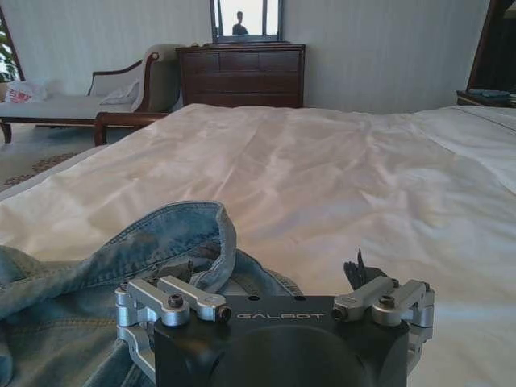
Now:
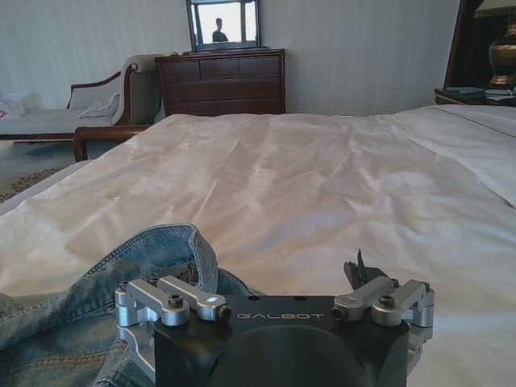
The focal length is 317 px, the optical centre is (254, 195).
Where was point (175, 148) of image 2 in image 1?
[193, 136]
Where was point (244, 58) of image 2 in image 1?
[264, 52]
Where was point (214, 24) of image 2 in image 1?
[235, 17]
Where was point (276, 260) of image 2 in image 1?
[289, 244]
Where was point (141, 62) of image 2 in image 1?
[162, 52]
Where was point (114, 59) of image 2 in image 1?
[136, 47]
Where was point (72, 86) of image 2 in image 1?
[94, 73]
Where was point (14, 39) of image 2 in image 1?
[41, 25]
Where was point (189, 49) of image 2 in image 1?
[210, 41]
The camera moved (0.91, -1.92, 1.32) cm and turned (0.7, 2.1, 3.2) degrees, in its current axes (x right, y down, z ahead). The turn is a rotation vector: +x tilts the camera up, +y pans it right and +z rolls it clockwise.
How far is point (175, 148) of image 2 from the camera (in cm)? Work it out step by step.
Same point in image 1: (193, 136)
Lens distortion: small
Without the rotation = (193, 136) rotated by (-0.7, -2.1, -3.2) degrees = (178, 143)
Disparity in y = 143 - 148 = -5 px, too small to triangulate
Estimated depth ≈ 108.3 cm
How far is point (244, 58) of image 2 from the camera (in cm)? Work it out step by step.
Same point in image 1: (264, 52)
Lens distortion: small
Without the rotation = (264, 52) rotated by (-0.7, -2.1, -3.2) degrees = (245, 57)
Disparity in x = 245 - 244 = 1 px, too small to triangulate
Estimated depth ≈ 276.0 cm
